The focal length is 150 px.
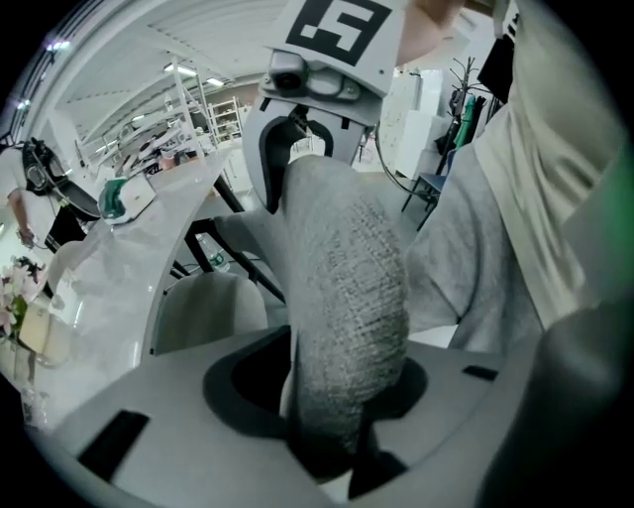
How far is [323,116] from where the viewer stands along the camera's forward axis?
10.1 centimetres

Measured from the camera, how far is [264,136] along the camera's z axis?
0.11 m

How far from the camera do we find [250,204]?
4.830ft

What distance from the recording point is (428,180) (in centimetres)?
100.1

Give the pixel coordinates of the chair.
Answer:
[348, 297]

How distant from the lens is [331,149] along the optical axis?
11.8 cm

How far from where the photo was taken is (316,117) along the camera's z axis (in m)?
0.10
